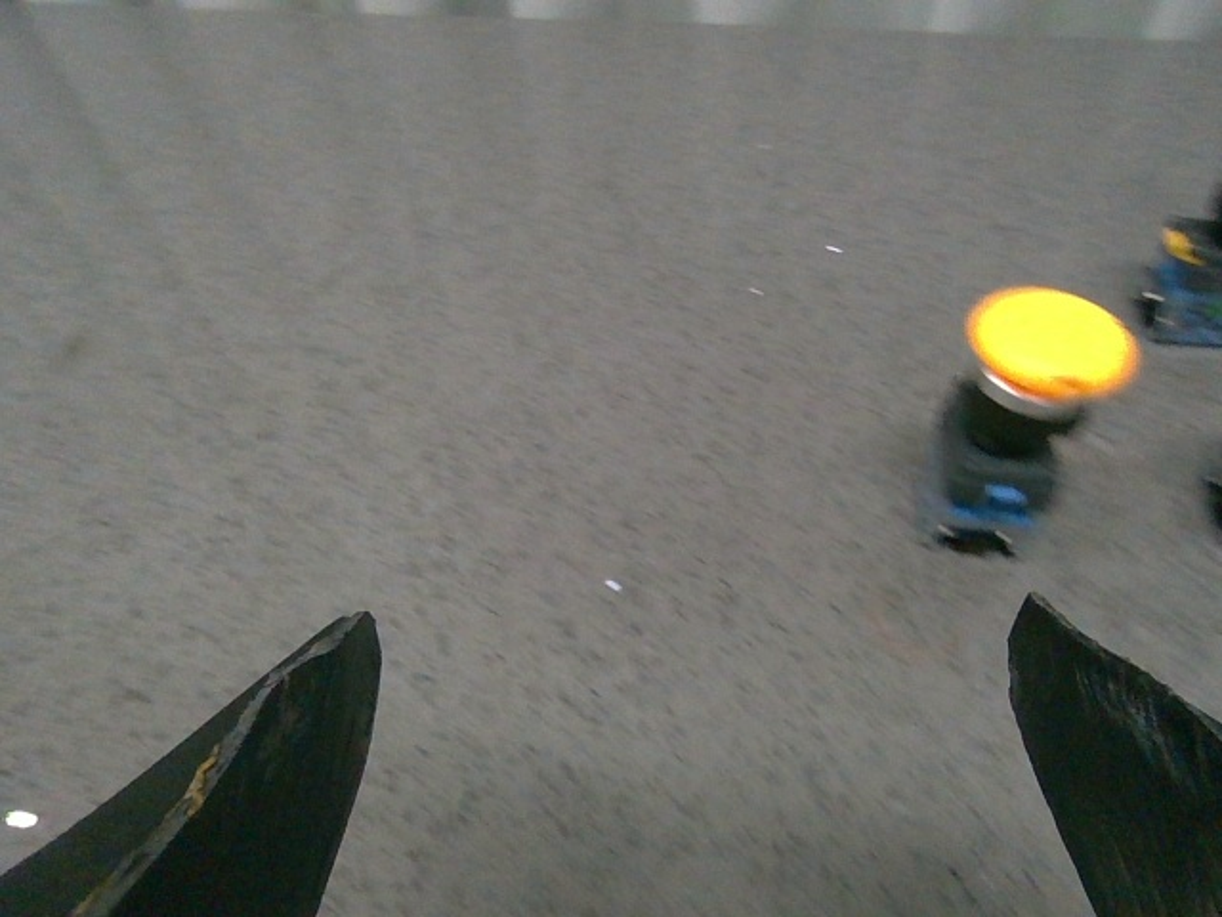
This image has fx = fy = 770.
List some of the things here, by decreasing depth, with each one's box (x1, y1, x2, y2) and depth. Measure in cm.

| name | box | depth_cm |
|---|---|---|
| small blue black robot | [920, 371, 1085, 554] | 22.0 |
| small robot with orange top | [918, 287, 1140, 554] | 19.6 |

